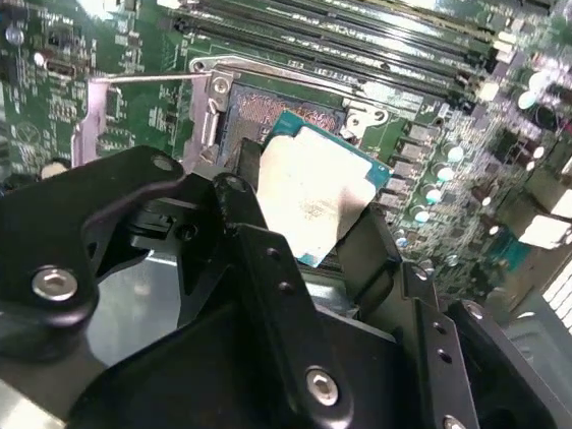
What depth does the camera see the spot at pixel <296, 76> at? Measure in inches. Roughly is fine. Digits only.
8
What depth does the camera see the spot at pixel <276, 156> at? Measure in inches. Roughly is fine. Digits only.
5
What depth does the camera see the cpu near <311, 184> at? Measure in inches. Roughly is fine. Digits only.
6
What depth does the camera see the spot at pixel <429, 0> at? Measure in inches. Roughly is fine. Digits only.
7
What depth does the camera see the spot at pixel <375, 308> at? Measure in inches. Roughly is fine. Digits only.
5
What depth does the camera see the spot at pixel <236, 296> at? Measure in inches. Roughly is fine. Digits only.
3
